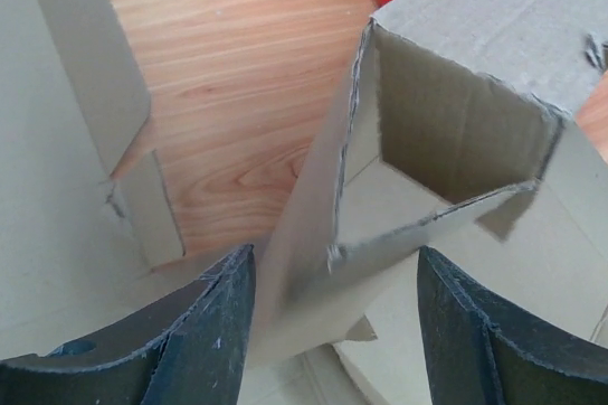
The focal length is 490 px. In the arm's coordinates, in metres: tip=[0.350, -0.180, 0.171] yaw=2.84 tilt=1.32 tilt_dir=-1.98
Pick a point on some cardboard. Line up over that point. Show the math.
Cardboard: pixel (12, 243)
Spot straight below the gripper: (335, 257)
Offset right in the picture ≈ -0.120 m
Offset up in the picture ≈ 0.034 m
Picture right, in the arm's axes = (cos(yaw), sin(yaw)) = (cos(2.84), sin(2.84)) = (-0.955, 0.297)
Picture up, in the arm's axes = (-sin(yaw), cos(yaw)) = (-0.297, -0.955)
Move = offset right · picture right + offset up · picture up = -0.120 · (-0.955, 0.297) + 0.034 · (-0.297, -0.955) = (0.105, -0.068) m
Goal = tip + move = (0.350, -0.180) + (0.105, -0.068) = (0.455, -0.248) m
Distance to move = √(0.105² + (-0.068)²) = 0.125 m
Lined up before moving (within 0.02 m)? 0.125 ≥ 0.02, so no
